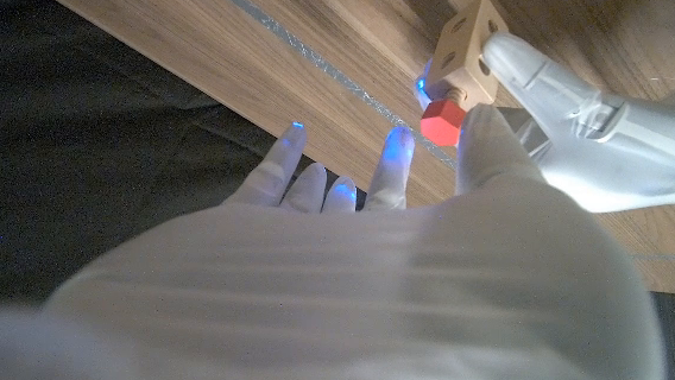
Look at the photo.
Let me know the depth of the spot at [345, 103]. (Unit: m)
=> Somewhere near 0.417m.
What's the camera's distance to the spot at [156, 30] (m)?
=> 0.413m, roughly.
Looking at this photo, what's the depth of the spot at [304, 100] (m)?
=> Roughly 0.441m from the viewpoint.
distance camera the spot at [605, 170]
(Unit: m)
=> Maybe 0.135m.
Please give distance of the spot at [351, 7] from the spot at [147, 154]. (Unit: m)
=> I'd say 0.411m.
